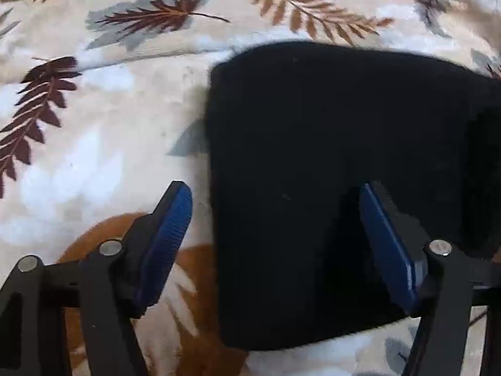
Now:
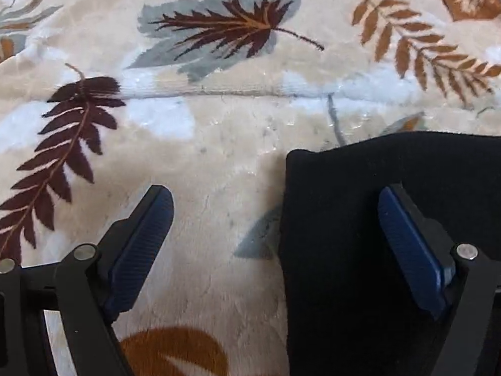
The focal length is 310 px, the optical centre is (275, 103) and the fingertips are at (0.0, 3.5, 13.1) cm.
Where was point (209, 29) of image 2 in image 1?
[141, 20]
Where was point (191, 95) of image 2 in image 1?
[130, 60]
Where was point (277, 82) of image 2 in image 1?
[191, 42]
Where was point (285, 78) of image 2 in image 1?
[197, 39]
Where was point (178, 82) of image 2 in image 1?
[119, 52]
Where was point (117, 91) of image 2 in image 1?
[75, 65]
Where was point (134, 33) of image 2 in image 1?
[84, 30]
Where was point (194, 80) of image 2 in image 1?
[131, 48]
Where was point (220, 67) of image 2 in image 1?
[149, 38]
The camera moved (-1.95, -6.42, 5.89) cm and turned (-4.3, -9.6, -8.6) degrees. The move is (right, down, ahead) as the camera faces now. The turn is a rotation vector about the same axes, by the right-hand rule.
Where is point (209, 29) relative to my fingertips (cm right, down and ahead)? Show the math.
In image 1: (141, 20)
Lens distortion: too large to triangulate
Estimated depth ≈ 24.0 cm
Right of the camera ≈ -5.3 cm
Down from the camera ≈ -5.9 cm
Offset = (right, down, depth) - fingertips = (-5.3, -5.9, 24.0) - (0.0, 3.5, 13.1) = (-5.3, -9.4, 10.9) cm
Would closing now pinch that exact spot? no
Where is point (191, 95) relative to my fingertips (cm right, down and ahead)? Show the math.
In image 1: (130, 60)
Lens distortion: too large to triangulate
Estimated depth ≈ 19.4 cm
Right of the camera = (x - centre x) * depth / focal length = (191 - 275) * 19.4 / 310 = -5.3 cm
Down from the camera = (y - centre y) * depth / focal length = (95 - 103) * 19.4 / 310 = -0.5 cm
Offset = (right, down, depth) - fingertips = (-5.3, -0.5, 19.4) - (0.0, 3.5, 13.1) = (-5.3, -4.0, 6.3) cm
Would closing now pinch that exact spot? no
